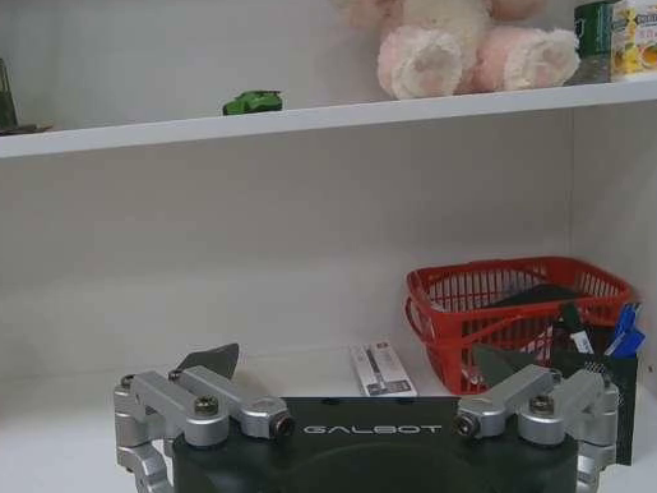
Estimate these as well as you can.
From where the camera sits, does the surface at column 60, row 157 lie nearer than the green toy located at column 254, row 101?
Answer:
no
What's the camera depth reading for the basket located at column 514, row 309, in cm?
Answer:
In camera coordinates, the basket located at column 514, row 309 has a depth of 54.6cm.
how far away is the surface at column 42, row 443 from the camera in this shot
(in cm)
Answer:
From the lens, the surface at column 42, row 443 is about 58.1cm away.
